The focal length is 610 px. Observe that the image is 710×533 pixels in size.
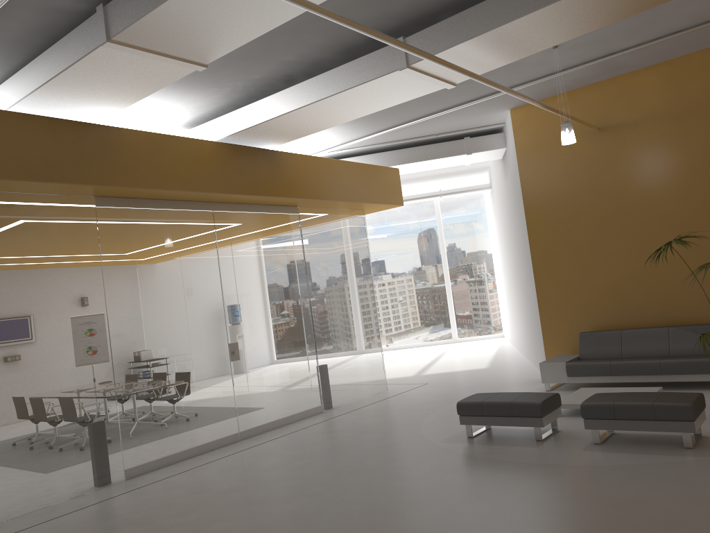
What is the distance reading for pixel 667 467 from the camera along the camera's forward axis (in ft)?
16.7

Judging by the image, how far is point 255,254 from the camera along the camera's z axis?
902 centimetres

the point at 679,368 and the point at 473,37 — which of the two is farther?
the point at 679,368

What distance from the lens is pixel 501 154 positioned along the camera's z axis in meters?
11.9

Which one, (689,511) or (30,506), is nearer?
(689,511)

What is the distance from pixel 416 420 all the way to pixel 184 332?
3244mm

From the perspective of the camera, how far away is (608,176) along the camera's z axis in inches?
368

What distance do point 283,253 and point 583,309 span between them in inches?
188

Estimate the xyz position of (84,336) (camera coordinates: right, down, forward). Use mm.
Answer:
(-3014, 778, 6862)

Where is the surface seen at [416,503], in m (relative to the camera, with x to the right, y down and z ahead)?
(0.50, 1.93, 5.01)

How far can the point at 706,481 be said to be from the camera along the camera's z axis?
4.66 m

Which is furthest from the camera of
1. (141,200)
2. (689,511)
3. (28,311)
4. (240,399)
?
(240,399)

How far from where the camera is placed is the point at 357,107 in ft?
24.7

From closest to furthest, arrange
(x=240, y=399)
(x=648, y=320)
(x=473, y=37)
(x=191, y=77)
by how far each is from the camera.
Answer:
1. (x=473, y=37)
2. (x=191, y=77)
3. (x=240, y=399)
4. (x=648, y=320)

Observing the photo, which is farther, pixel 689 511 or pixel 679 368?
pixel 679 368

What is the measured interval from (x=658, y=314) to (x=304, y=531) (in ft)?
21.5

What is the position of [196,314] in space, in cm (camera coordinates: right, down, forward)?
(-208, 63, 807)

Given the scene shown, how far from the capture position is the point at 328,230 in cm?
1035

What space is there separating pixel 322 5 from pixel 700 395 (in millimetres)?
5101

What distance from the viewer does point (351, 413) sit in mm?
9286

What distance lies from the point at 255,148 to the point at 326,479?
4.67m

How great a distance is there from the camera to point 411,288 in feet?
60.7

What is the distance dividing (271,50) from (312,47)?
448mm
